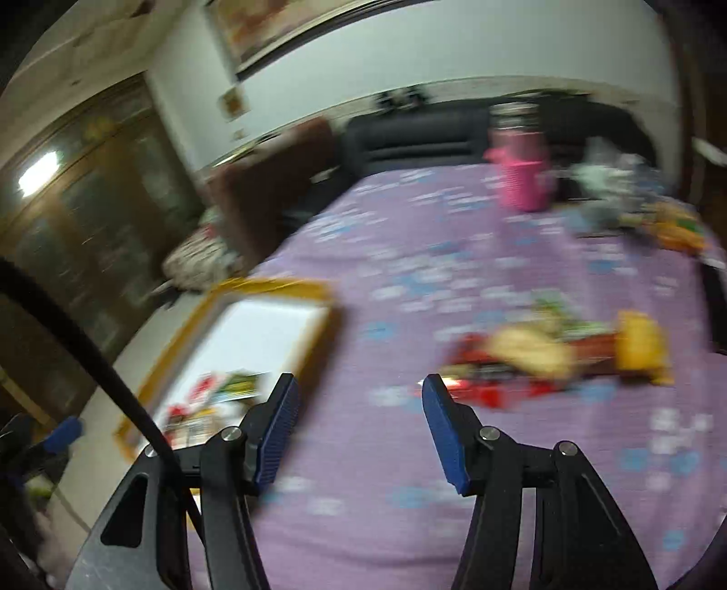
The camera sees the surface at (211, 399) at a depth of 29.3cm.
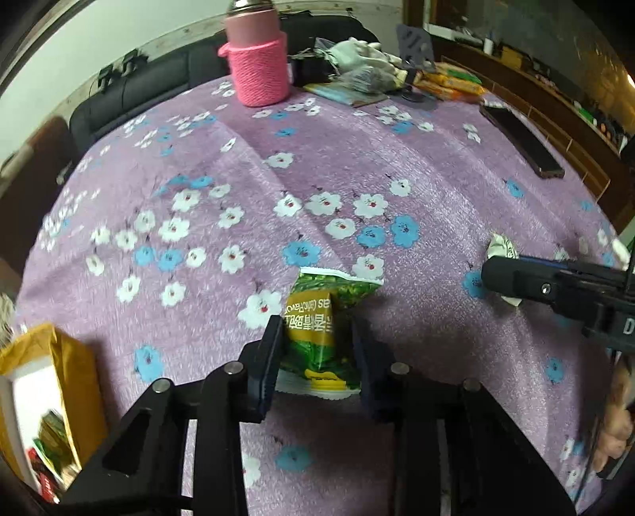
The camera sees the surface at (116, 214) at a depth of 19.2cm.
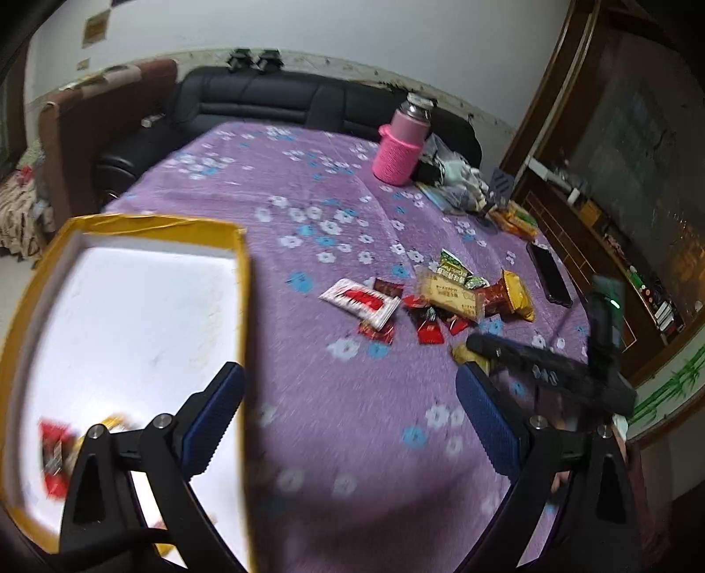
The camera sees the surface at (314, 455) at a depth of 17.0cm.
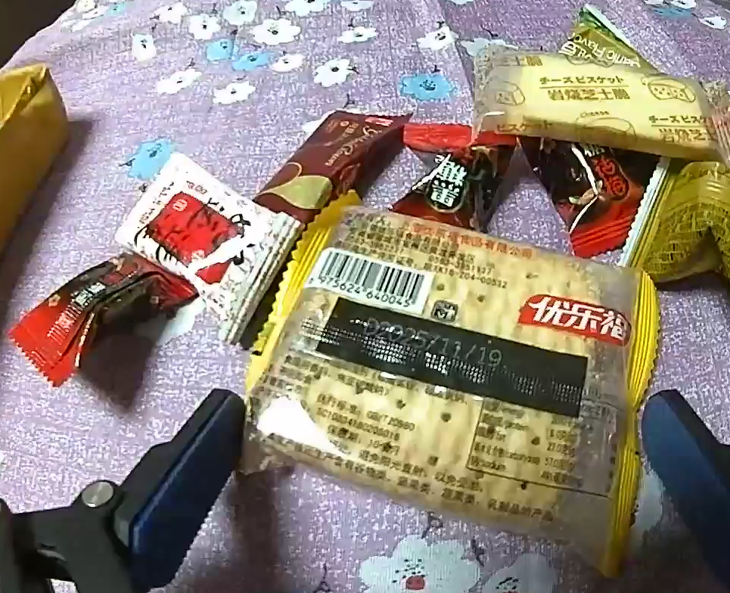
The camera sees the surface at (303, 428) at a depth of 9.8cm.
